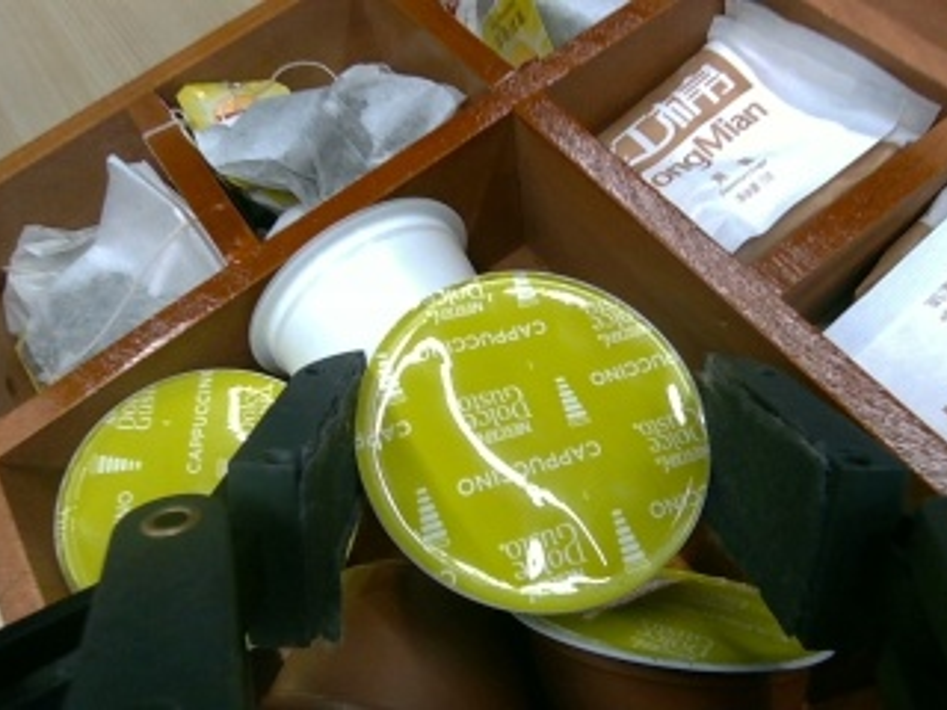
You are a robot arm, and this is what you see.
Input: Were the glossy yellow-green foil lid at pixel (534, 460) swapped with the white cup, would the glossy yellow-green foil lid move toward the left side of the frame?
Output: yes
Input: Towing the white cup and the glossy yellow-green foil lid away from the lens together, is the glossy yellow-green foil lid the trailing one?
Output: yes
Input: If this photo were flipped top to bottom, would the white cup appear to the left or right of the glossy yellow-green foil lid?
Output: left
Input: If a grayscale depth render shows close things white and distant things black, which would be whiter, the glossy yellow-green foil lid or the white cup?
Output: the glossy yellow-green foil lid
